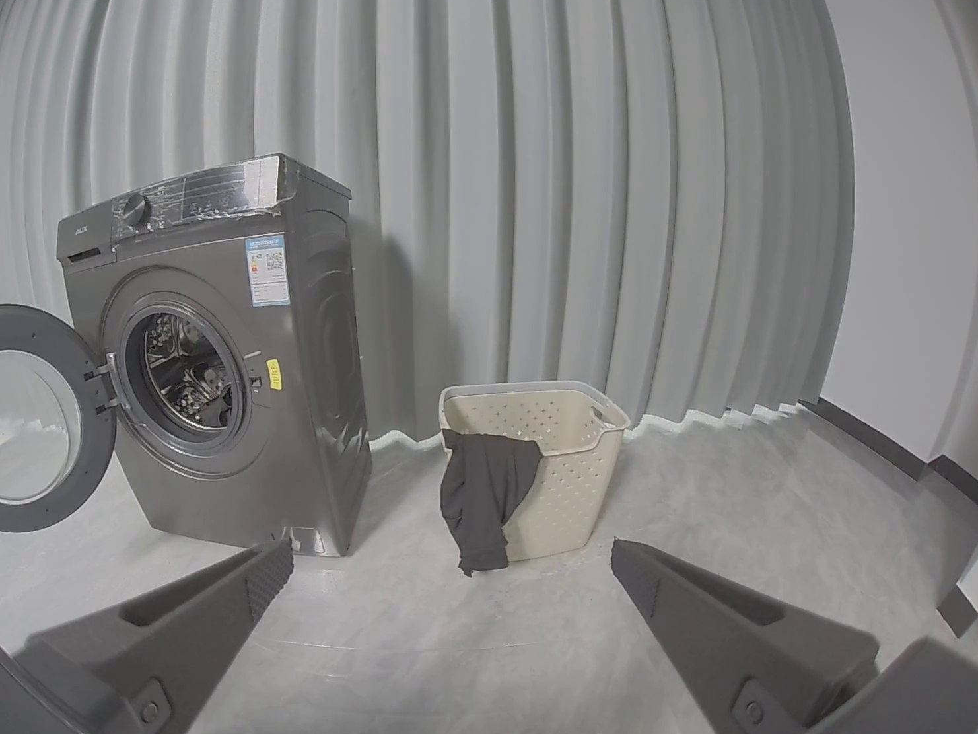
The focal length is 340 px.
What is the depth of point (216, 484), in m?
0.654
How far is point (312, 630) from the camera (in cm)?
56.0
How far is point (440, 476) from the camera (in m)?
1.052
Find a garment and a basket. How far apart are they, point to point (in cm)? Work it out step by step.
Garment: at (490, 472), depth ≈ 57.5 cm
Basket: at (573, 423), depth ≈ 86.0 cm
Difference across the image ≈ 26.2 cm
Depth difference = 86.0 − 57.5 = 28.5 cm
Straight-line distance = √(difference across the image² + depth difference²) = √(26.2² + 28.5²) = 38.7 cm
